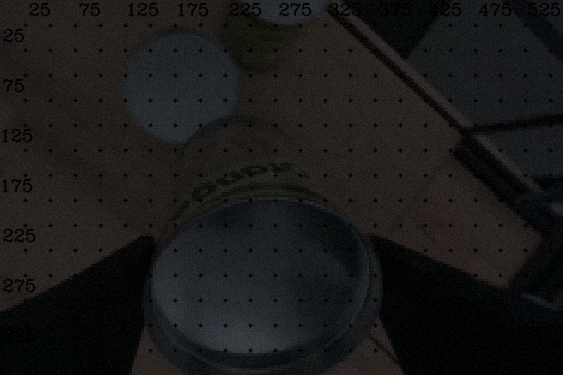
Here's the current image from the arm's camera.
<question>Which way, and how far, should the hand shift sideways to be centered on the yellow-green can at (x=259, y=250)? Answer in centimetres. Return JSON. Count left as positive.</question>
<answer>{"left_cm": 0.3}</answer>
